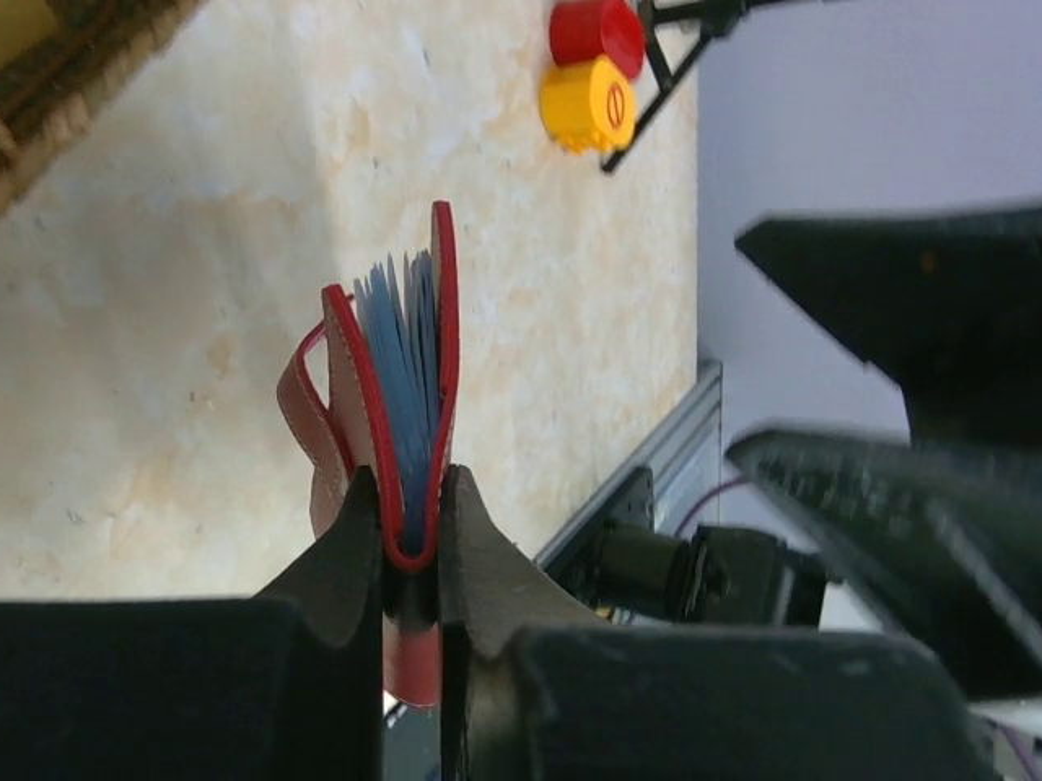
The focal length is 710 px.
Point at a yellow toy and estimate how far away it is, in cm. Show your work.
Location: (586, 90)
Opposite edges: (578, 66), (599, 150)
Size in the image = √((599 − 578)² + (150 − 66)²) = 87 px
Physical size ≈ 4.7 cm
Depth = focal length × physical size / size in the image = 710 × 4.7 / 87 = 38.4 cm
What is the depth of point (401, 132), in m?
0.311
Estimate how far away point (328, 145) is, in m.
0.279
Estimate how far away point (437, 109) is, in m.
0.329
